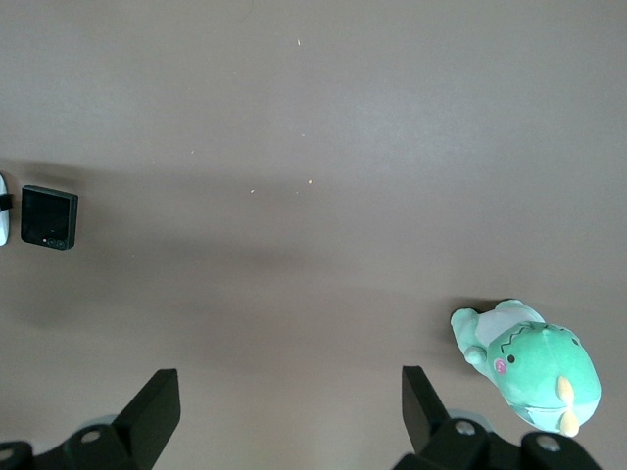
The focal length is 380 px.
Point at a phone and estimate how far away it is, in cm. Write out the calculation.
Pixel: (49, 210)
Edges: (45, 246), (50, 189)
Apparent span = sqrt((50 - 45)**2 + (246 - 189)**2) = 57 px
True span ~ 8.5 cm
Depth = focal length * true span / apparent span = 380 * 8.5 / 57 = 56.7 cm
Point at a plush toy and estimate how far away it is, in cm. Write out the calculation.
Pixel: (536, 361)
Edges: (498, 389), (562, 328)
Apparent span = sqrt((562 - 498)**2 + (389 - 328)**2) = 88 px
True span ~ 9.4 cm
Depth = focal length * true span / apparent span = 380 * 9.4 / 88 = 40.6 cm
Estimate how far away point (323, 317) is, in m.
0.564
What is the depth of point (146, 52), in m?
0.498
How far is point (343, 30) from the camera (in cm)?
47.9
